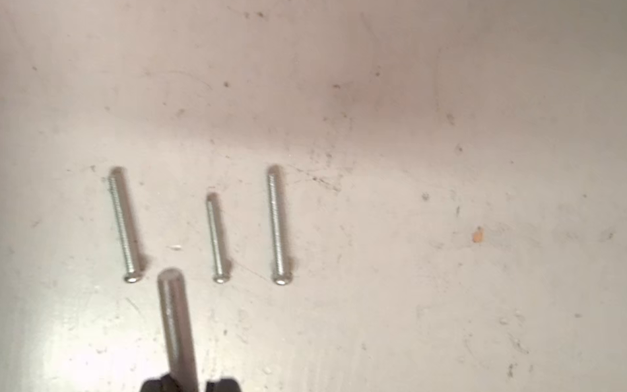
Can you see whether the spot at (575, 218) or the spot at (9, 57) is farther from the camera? the spot at (575, 218)
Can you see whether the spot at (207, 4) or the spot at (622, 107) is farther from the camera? the spot at (622, 107)
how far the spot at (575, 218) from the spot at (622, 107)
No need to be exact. 0.05 m
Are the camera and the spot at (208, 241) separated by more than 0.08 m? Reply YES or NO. YES
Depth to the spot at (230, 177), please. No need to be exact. 0.18 m
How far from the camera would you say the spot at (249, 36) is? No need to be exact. 0.18 m
